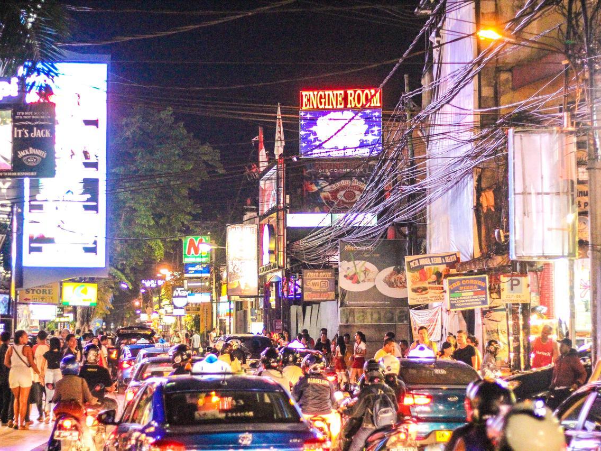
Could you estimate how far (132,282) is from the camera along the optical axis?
5474 centimetres

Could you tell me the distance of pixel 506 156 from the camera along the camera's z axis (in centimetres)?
1989

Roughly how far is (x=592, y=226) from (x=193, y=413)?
7943 millimetres

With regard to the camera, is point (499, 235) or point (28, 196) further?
point (28, 196)

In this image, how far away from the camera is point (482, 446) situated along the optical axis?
16.1ft

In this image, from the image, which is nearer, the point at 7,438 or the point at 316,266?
the point at 7,438

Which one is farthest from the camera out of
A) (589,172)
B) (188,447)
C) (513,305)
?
(513,305)

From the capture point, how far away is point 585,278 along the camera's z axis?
20.7 metres

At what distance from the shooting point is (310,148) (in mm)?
43226

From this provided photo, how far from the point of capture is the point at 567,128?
14601 mm

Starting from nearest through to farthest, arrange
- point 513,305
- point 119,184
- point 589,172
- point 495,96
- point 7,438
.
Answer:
point 589,172
point 7,438
point 513,305
point 495,96
point 119,184

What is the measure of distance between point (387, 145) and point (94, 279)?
101 feet

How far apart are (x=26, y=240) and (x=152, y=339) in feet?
32.0

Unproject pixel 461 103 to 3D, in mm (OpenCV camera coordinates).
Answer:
(4754, -3613, 24876)

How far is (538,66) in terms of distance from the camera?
73.8ft

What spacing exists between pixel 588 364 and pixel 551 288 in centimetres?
662

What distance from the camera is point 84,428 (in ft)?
35.4

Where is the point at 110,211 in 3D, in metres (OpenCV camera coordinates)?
(-9.74, -0.71, 42.97)

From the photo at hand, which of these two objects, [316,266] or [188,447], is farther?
[316,266]

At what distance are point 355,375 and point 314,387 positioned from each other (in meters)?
10.7

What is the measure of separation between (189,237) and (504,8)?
1322 inches

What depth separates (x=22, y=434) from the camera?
16276 mm

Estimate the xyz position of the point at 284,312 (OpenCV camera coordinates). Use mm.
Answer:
(-920, 4892, 47056)
